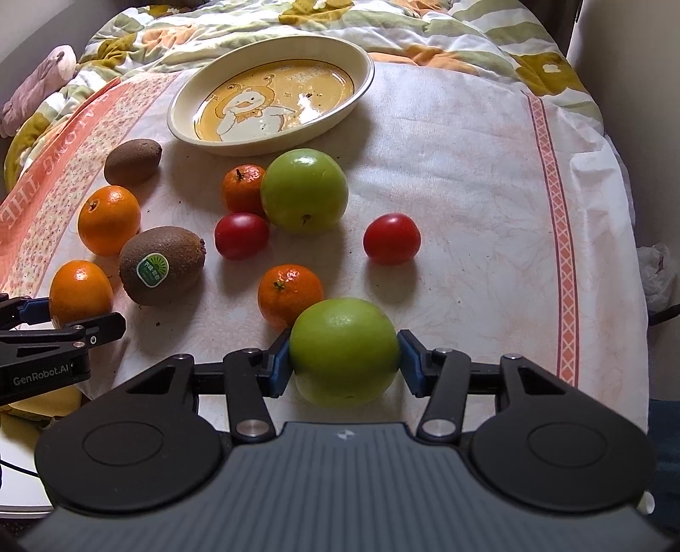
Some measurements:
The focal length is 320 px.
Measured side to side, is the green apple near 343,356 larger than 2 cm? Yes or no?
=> yes
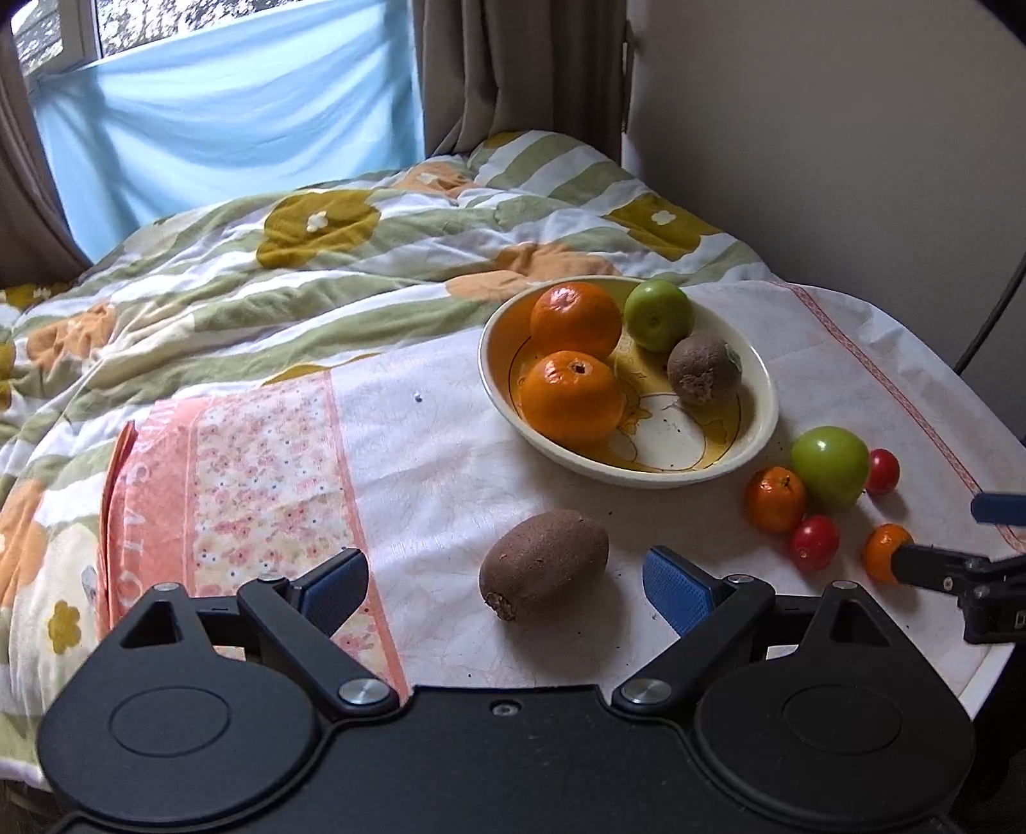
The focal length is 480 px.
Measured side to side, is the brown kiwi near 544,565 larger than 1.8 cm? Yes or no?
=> yes
